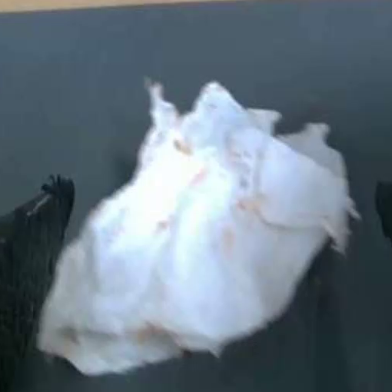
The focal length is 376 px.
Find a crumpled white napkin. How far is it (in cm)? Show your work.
Pixel: (200, 230)
Opposite edges: (105, 198), (294, 294)
Span in pixels = √((294 − 105)² + (294 − 198)²) = 212 px
Actual span ≈ 6.7 cm
Distance from the camera = focal length × actual span / span in pixels = 376 × 6.7 / 212 = 11.9 cm
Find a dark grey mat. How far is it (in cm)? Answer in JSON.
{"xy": [61, 69], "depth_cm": 17.5}
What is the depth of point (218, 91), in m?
0.172
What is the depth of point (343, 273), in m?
0.141
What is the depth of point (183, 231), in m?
0.111
